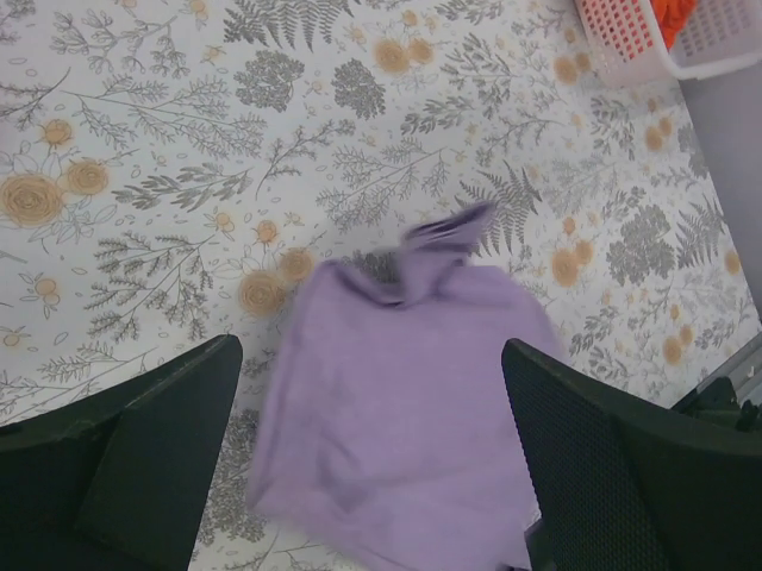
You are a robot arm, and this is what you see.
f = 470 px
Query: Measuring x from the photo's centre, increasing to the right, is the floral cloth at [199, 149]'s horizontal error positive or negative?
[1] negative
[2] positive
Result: [1]
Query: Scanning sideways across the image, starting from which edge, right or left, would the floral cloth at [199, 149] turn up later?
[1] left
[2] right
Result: [2]
